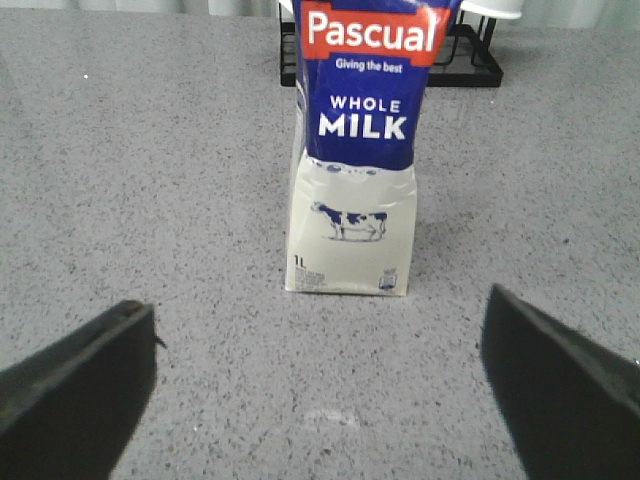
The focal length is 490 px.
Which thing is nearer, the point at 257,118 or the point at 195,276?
the point at 195,276

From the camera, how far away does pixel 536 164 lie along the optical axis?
410 millimetres

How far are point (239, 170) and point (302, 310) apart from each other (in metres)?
0.15

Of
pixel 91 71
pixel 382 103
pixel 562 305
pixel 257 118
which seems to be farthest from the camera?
pixel 91 71

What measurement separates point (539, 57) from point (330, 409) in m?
0.49

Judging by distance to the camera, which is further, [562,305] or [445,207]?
[445,207]

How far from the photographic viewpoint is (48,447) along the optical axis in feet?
0.22

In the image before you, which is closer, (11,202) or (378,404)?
(378,404)

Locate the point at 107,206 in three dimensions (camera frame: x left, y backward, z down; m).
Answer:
(0.154, -0.357, -0.008)

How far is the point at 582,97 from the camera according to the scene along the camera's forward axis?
499 mm

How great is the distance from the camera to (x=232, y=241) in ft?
1.10

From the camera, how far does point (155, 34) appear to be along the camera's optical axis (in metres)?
0.59

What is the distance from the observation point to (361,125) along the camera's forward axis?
204mm

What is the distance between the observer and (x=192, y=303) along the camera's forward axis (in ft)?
0.96

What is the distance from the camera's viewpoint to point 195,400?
24.8 centimetres

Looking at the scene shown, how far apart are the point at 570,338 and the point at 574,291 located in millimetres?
260

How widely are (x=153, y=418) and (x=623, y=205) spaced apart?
354mm

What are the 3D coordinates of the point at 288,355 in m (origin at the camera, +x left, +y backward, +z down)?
(0.018, -0.269, 0.075)

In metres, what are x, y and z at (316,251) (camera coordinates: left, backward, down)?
(0.002, -0.265, 0.018)

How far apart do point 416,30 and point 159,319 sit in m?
0.21

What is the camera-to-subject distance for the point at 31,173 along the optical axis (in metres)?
0.38

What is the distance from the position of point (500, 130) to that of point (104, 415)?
1.423ft

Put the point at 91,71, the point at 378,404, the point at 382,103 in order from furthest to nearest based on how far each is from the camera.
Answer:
the point at 91,71
the point at 378,404
the point at 382,103
